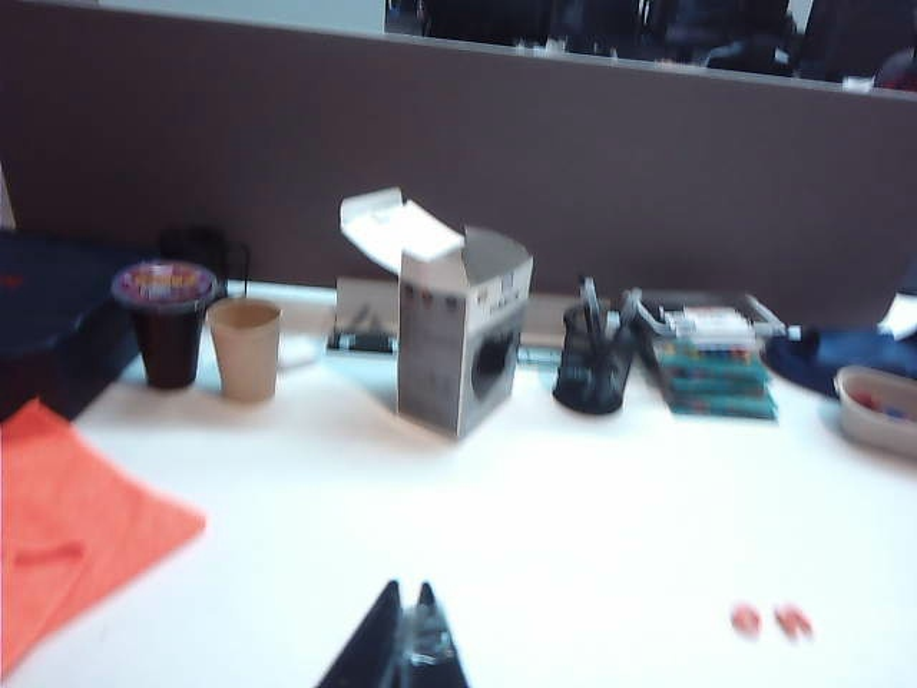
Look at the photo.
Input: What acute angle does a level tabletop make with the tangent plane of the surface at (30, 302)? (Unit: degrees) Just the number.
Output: 1
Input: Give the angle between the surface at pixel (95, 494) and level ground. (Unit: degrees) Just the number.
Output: 0
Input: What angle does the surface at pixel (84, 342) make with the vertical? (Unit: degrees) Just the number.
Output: 0
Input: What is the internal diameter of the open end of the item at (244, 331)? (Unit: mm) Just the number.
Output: 62
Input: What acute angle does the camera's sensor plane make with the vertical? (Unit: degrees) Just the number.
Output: 28
